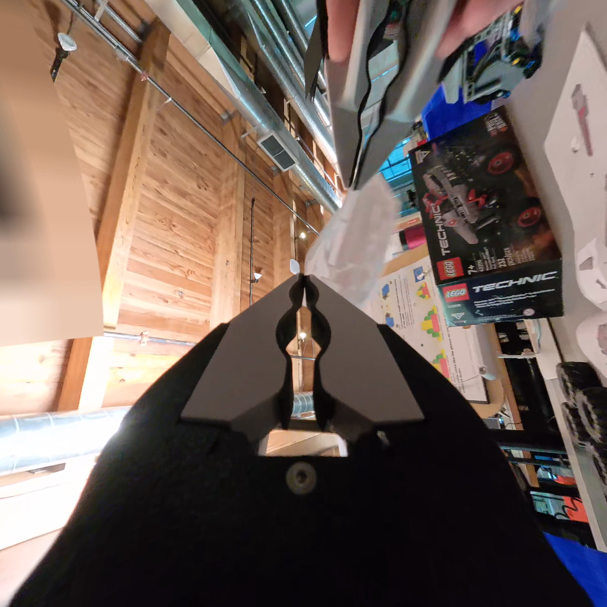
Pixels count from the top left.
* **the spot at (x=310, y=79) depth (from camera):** 111.2 centimeters
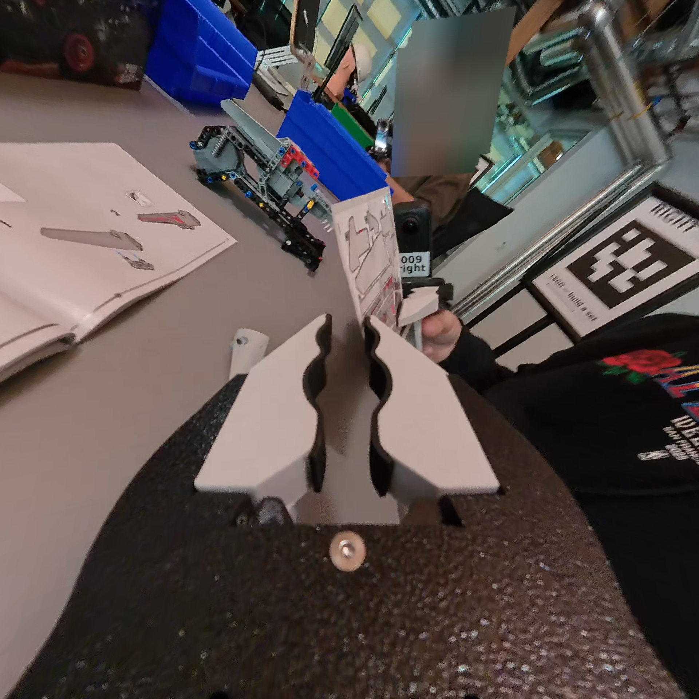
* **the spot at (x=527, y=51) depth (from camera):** 317.9 centimeters
